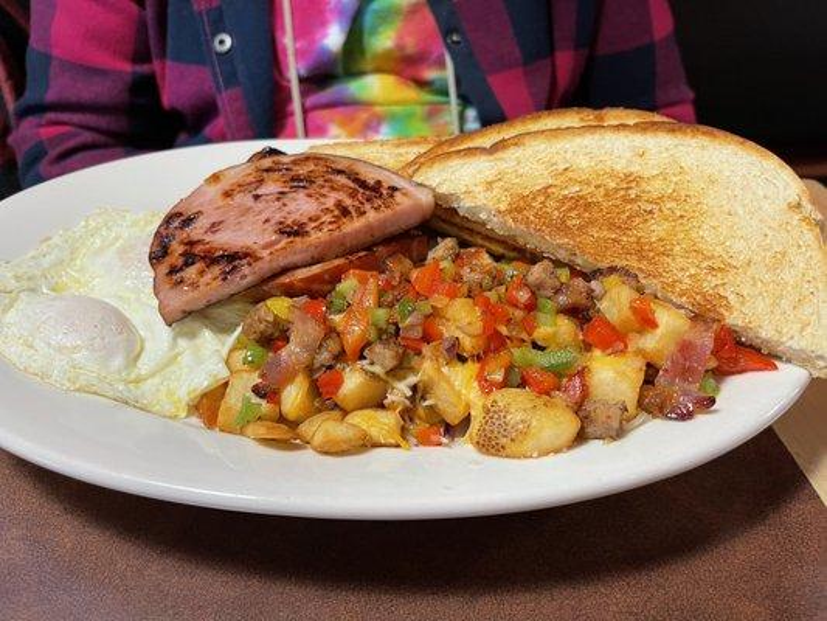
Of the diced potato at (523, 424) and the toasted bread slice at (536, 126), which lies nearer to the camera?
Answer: the diced potato
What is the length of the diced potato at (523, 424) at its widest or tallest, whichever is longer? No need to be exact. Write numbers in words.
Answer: thirty millimetres
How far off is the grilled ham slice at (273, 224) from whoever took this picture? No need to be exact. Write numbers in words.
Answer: four hundred ten millimetres
